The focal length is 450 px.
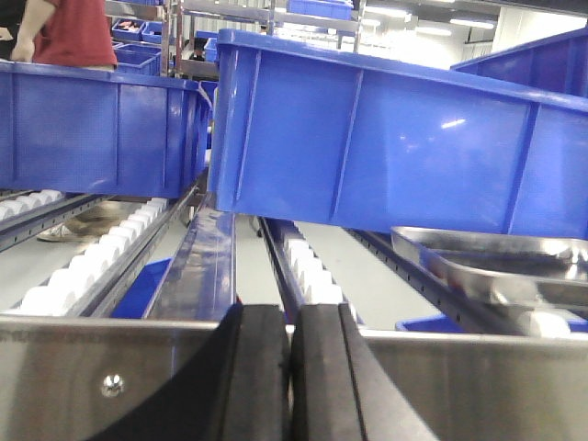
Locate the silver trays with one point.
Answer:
(501, 266)

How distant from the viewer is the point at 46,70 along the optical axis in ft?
2.082

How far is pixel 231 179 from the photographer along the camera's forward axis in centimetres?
45.5

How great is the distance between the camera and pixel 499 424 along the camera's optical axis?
0.563 ft

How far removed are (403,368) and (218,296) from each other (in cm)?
13.7

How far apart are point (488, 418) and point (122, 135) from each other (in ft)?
2.030

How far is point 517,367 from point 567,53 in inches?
25.43

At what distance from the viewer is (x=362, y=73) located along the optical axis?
1.428 ft

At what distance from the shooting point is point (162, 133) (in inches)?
27.11

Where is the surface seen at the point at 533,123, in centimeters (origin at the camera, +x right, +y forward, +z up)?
(26.1, 48.0, 8.1)

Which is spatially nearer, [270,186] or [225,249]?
[225,249]

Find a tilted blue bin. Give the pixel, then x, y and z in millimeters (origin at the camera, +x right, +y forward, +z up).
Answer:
(387, 138), at (105, 463, 64)

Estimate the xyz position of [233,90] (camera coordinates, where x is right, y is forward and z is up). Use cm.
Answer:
(-4.7, 42.8, 10.4)

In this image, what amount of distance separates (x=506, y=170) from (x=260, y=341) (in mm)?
475

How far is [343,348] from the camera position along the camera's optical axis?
85 mm

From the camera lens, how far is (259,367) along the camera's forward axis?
8.0cm

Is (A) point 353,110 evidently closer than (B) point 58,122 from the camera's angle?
Yes

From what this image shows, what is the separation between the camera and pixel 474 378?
17.1cm

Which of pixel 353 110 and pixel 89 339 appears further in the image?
pixel 353 110
